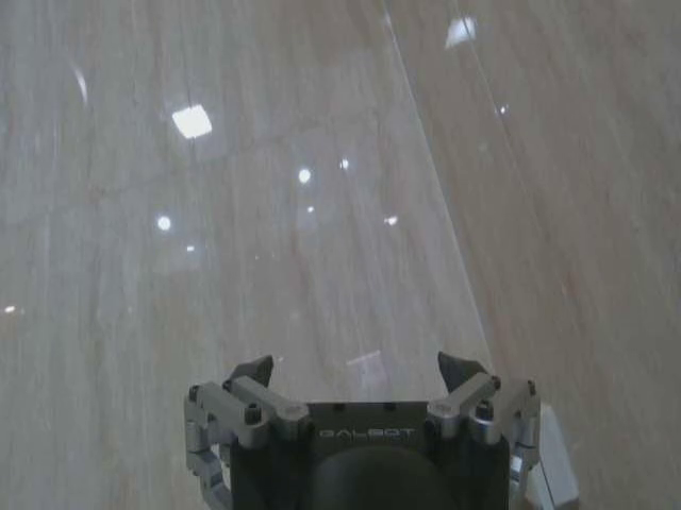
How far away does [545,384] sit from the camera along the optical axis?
48.1cm

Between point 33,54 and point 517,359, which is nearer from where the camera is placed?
point 517,359

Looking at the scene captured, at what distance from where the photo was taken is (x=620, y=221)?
1.038 ft

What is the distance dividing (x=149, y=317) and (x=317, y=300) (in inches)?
12.89

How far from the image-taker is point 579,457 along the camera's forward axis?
435mm

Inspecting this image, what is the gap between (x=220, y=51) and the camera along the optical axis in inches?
31.74

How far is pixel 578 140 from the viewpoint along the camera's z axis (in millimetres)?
348

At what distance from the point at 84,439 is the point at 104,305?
185 millimetres

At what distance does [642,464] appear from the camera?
1.128ft

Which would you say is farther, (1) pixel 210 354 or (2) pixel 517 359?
(1) pixel 210 354

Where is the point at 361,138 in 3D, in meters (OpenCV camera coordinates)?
(0.034, -0.204, 0.746)

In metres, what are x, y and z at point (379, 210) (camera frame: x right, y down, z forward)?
(0.069, -0.080, 0.704)

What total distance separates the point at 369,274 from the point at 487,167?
25.6 centimetres

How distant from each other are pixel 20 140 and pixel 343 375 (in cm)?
82.6

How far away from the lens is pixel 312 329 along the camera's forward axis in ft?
2.118

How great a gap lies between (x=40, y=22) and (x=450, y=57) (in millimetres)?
989

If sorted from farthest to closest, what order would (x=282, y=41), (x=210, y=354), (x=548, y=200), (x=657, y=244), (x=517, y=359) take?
(x=282, y=41), (x=210, y=354), (x=517, y=359), (x=548, y=200), (x=657, y=244)

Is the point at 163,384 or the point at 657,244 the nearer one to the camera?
the point at 657,244

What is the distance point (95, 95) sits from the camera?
0.786 metres

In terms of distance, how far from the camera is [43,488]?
0.578 metres

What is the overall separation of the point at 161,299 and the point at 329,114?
0.454 meters

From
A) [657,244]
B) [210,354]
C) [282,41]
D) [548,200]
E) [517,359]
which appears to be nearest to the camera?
[657,244]

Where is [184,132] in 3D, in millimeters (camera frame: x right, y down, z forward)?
(-359, -219, 758)
